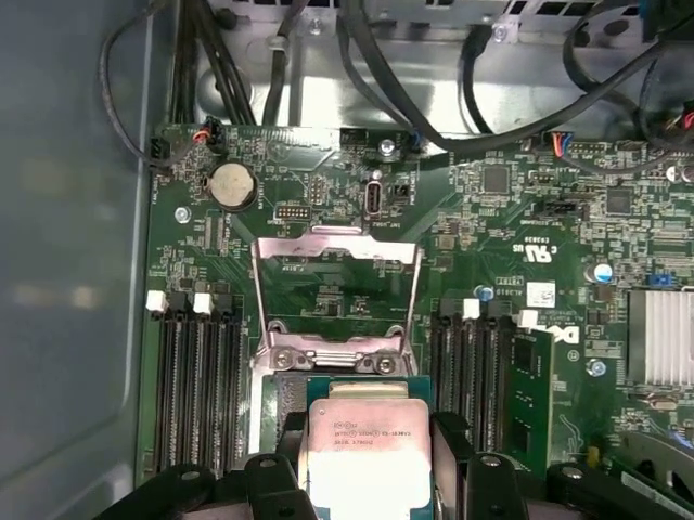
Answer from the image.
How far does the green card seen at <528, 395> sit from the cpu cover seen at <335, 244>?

Straight line: 4.1 in.

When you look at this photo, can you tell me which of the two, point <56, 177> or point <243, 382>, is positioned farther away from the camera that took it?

I'd go with point <243, 382>.

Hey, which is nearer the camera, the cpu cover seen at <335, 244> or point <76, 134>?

Point <76, 134>, I think.

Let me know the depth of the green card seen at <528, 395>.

Maybe 6.9 in.

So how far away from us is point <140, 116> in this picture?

The depth is 7.7 in.

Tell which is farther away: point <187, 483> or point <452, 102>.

Point <452, 102> is further.

